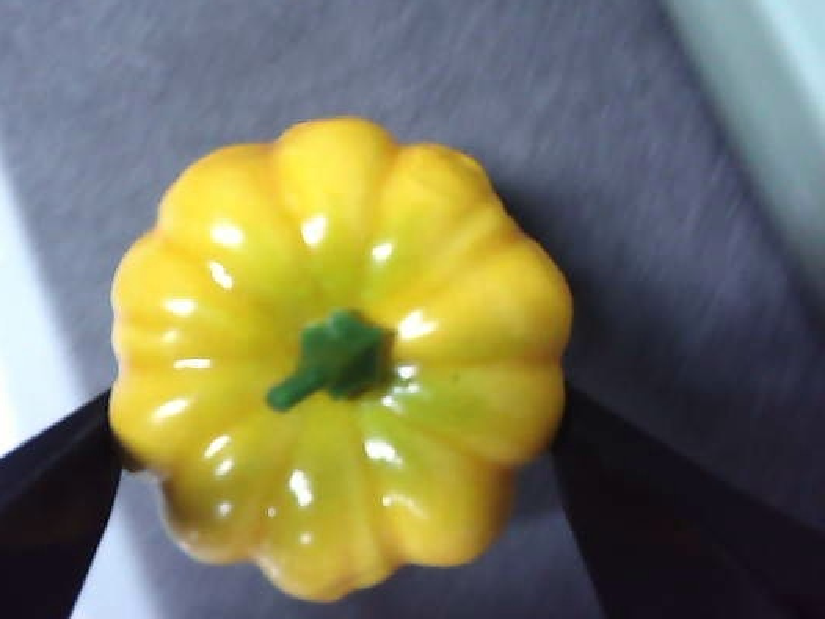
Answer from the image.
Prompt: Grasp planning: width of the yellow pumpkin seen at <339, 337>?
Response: Approx. 6.6 centimetres

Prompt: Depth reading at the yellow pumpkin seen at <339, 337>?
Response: Approx. 9.3 centimetres

